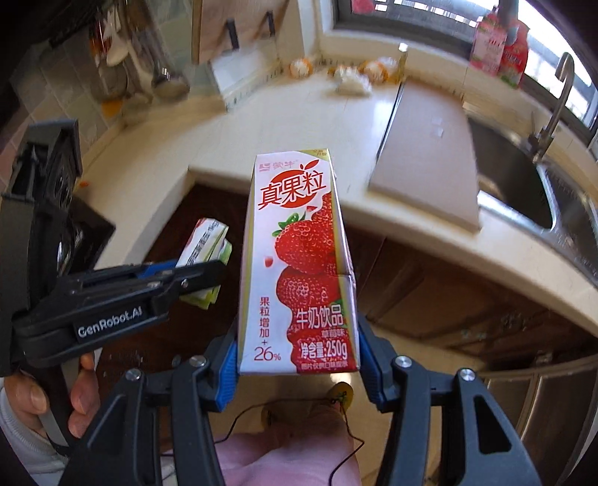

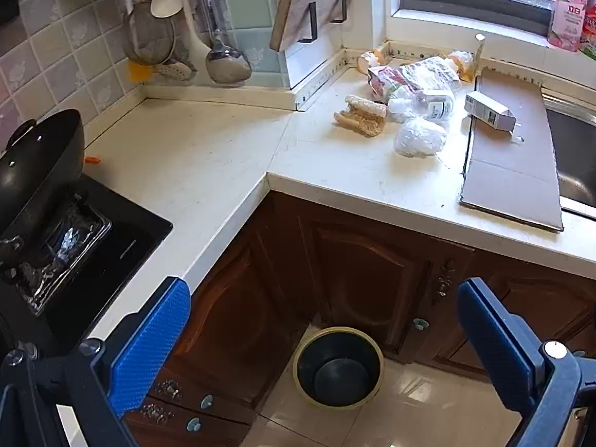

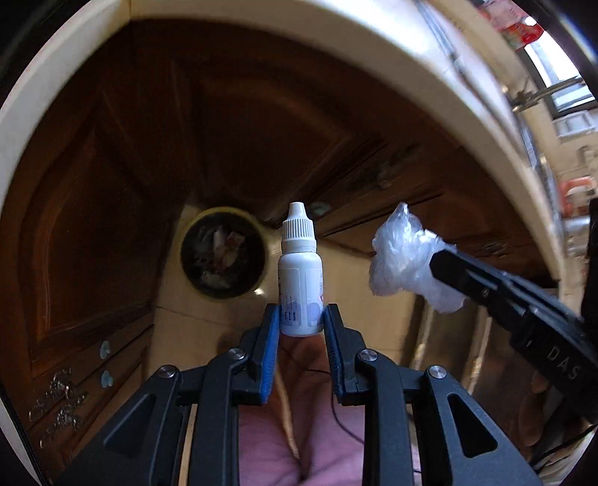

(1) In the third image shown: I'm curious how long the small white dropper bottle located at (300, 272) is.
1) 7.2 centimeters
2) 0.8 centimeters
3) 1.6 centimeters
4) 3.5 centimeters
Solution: 1
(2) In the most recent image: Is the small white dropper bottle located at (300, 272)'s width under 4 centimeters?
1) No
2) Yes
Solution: 2
